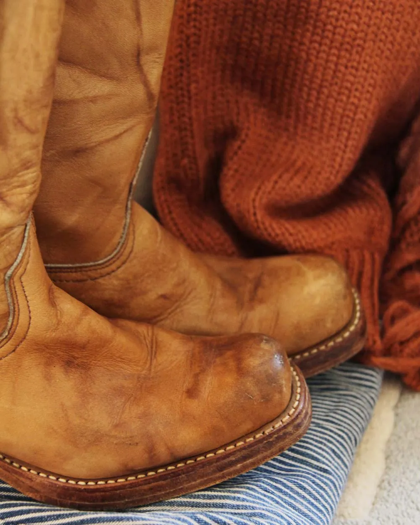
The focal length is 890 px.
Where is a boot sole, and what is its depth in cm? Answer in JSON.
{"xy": [335, 345], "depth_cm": 59.6}
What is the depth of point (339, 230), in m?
0.664
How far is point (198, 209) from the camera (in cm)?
68.4
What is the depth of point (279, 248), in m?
0.662
